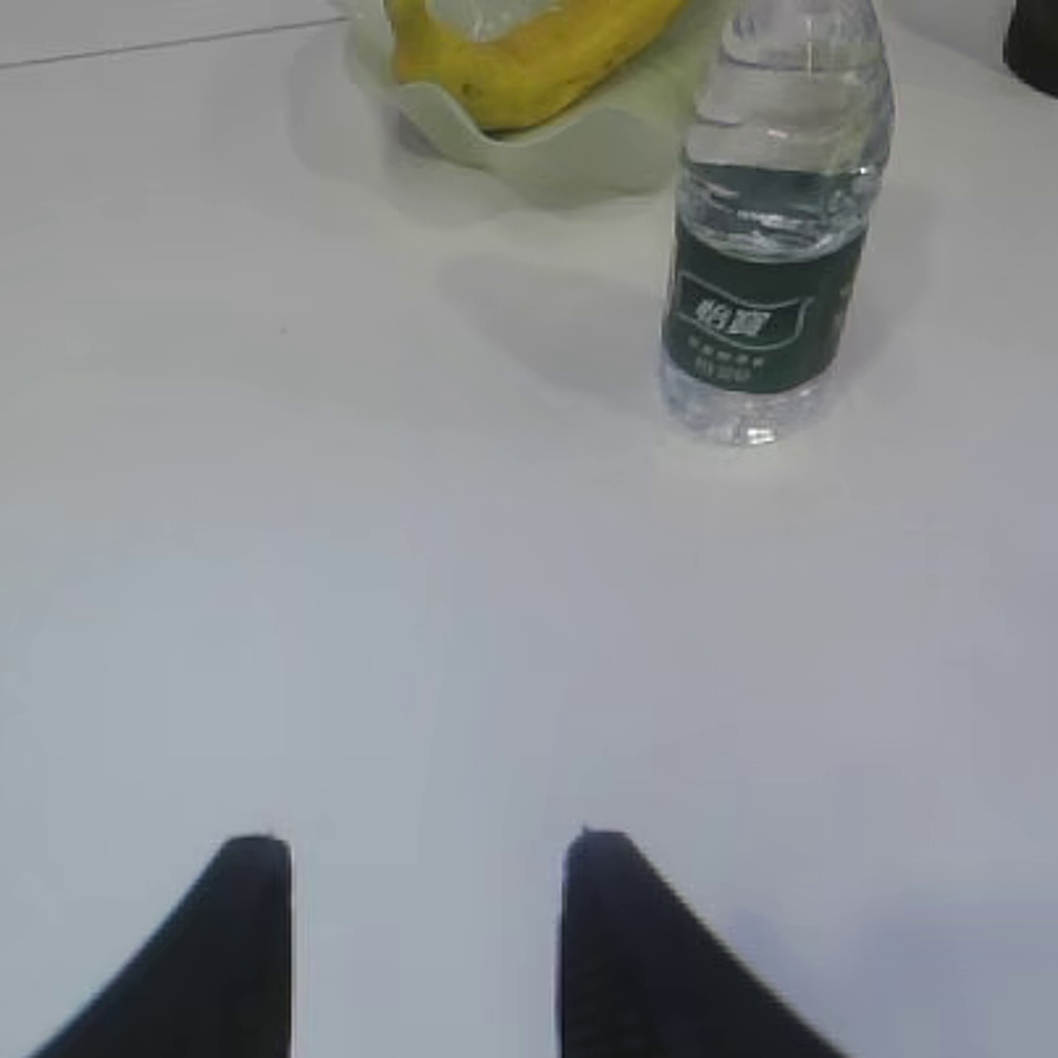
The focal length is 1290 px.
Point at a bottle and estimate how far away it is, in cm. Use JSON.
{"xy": [786, 143], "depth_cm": 36.6}
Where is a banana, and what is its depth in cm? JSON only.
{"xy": [518, 80], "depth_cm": 55.3}
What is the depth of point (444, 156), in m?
0.57
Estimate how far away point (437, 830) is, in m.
0.37
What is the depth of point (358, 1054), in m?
0.33
